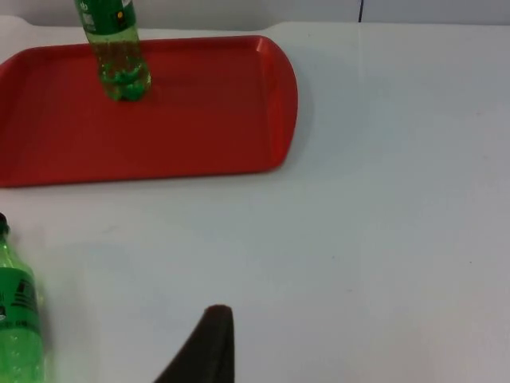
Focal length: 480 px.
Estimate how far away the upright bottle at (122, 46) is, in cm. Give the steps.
True size ≈ 5.4 cm
Edge pixels: (94, 53), (139, 42)
Size in pixels = √((139 - 94)² + (53 - 42)²) = 46 px
Depth = focal length · true size / size in pixels = 480 · 5.4 / 46 = 56.3 cm
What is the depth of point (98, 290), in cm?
44.6
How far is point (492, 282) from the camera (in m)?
0.438
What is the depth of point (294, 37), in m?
0.698
